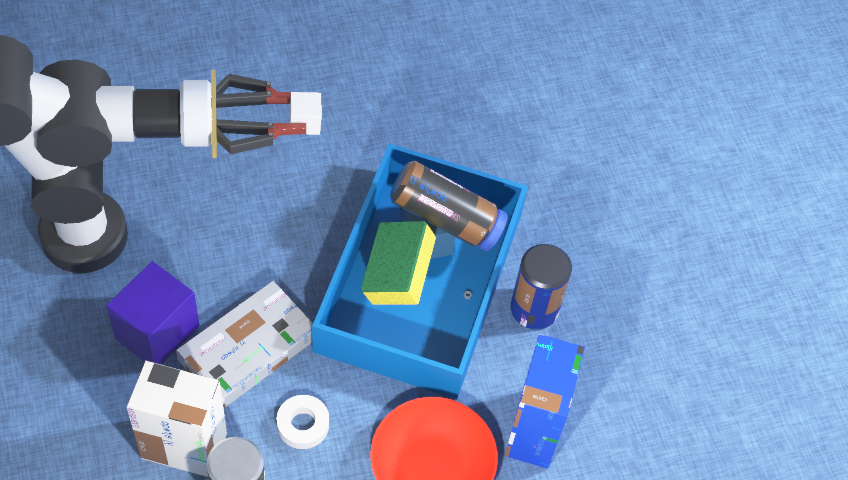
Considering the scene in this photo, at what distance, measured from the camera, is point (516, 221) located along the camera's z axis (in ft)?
6.312

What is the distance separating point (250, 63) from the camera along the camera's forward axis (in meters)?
2.104

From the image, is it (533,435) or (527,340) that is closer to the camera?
(533,435)

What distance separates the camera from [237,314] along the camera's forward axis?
1858 mm

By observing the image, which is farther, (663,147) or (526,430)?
(663,147)

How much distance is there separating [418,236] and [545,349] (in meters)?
0.243

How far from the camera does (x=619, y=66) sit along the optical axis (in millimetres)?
2145

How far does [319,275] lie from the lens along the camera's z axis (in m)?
1.930

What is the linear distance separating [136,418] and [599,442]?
0.588m

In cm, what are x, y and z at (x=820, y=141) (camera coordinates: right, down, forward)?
(58.3, -14.5, 209.8)

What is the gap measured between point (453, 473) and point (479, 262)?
310 mm

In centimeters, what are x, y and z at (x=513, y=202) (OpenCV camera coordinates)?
(12.4, -5.2, 196.8)

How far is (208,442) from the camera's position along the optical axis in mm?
1699

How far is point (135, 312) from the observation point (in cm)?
177.9

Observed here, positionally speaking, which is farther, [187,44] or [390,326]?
[187,44]

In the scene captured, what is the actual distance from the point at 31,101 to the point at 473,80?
71.6cm

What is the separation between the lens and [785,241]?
2006 millimetres
